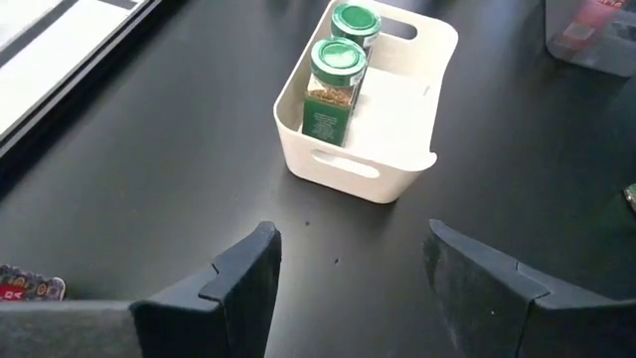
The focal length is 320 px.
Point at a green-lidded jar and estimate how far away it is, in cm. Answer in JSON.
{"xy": [339, 58], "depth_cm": 25.4}
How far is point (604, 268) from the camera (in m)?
0.310
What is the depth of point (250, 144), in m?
0.345
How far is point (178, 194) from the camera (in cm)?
31.1
